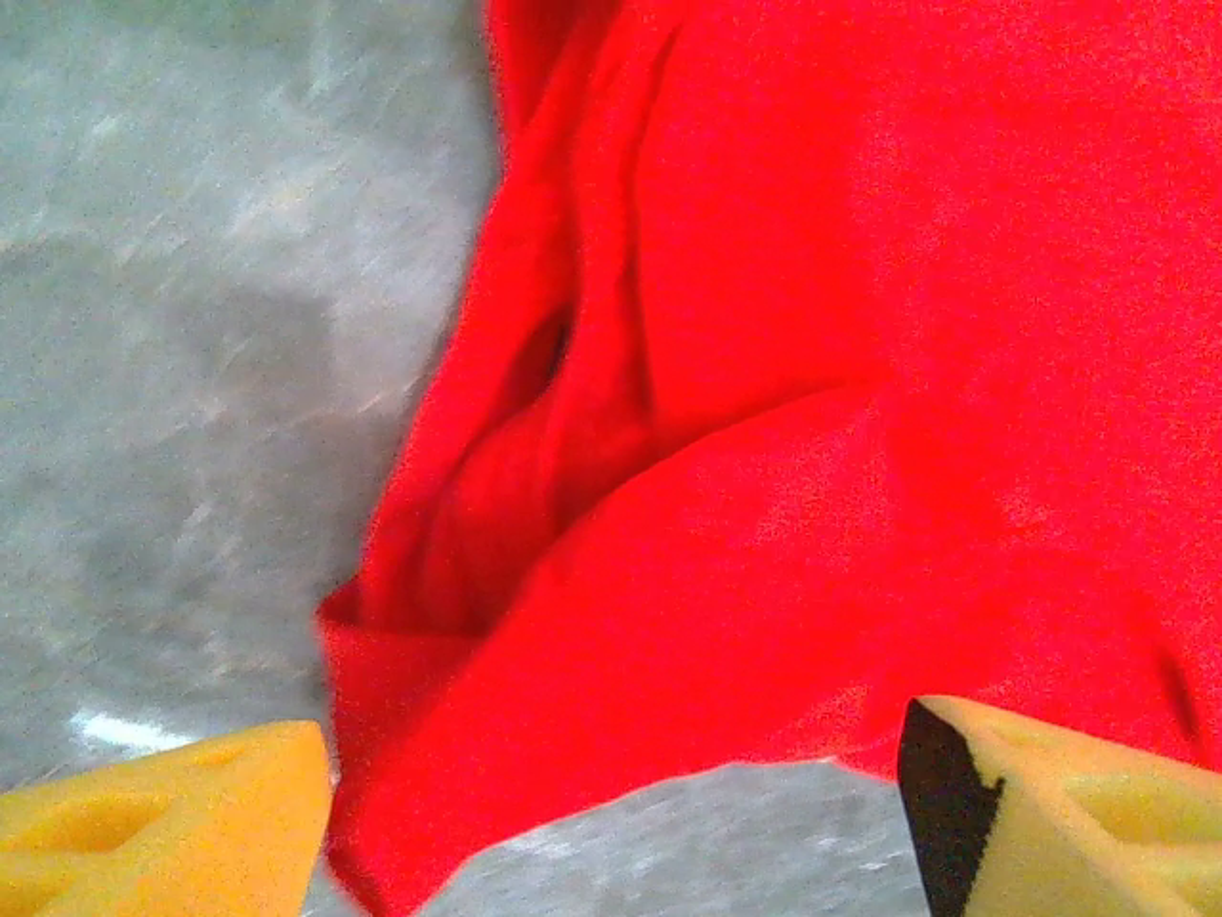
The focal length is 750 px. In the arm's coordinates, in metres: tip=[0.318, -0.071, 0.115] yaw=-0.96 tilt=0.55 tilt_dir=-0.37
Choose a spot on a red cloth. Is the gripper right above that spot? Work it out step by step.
Red cloth: pixel (821, 419)
Spot straight below the gripper: (437, 556)
Offset right in the picture ≈ 0.097 m
Offset up in the picture ≈ 0.029 m
Picture right, in the arm's axes = (cos(yaw), sin(yaw)) = (cos(-0.96), sin(-0.96)) = (0.574, -0.819)
Picture up, in the arm's axes = (-sin(yaw), cos(yaw)) = (0.819, 0.574)
Move = offset right · picture right + offset up · picture up = 0.097 · (0.574, -0.819) + 0.029 · (0.819, 0.574) = (0.079, -0.063) m
Goal = tip + move = (0.318, -0.071) + (0.079, -0.063) = (0.397, -0.134) m
Distance to move = √(0.079² + (-0.063)²) = 0.101 m
Lined up (within 0.02 m)? 0.101 ≥ 0.02, so no
